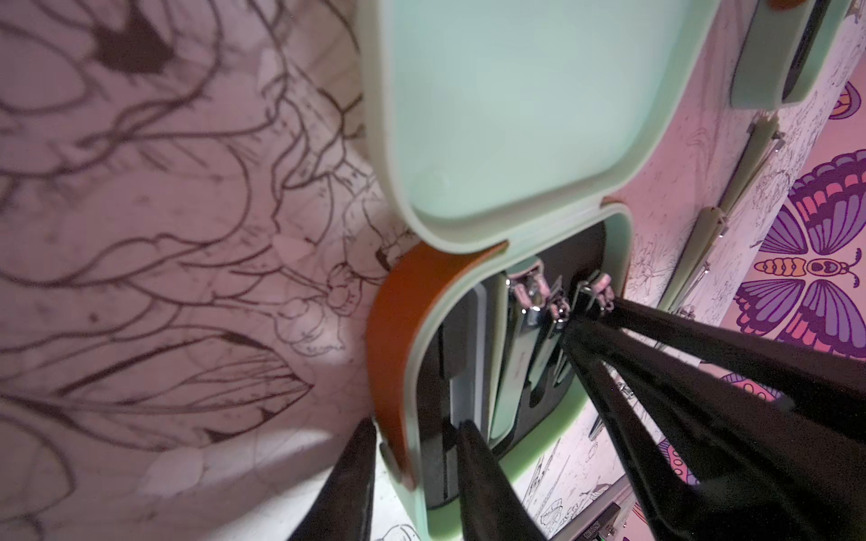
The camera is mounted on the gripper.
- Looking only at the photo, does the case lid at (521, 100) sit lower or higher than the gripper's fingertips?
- Higher.
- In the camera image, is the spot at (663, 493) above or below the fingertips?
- Below.
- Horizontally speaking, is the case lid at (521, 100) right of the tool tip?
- Yes.
